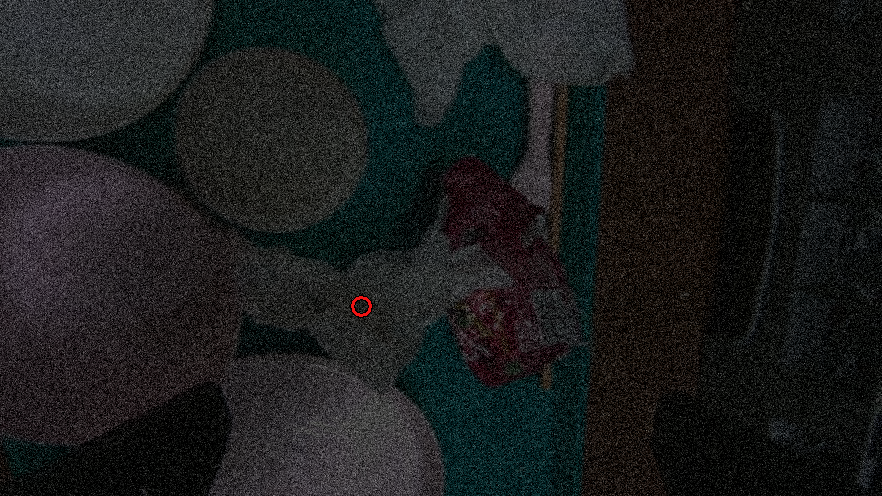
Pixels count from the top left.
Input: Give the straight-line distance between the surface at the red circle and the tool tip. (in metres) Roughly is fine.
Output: 0.13
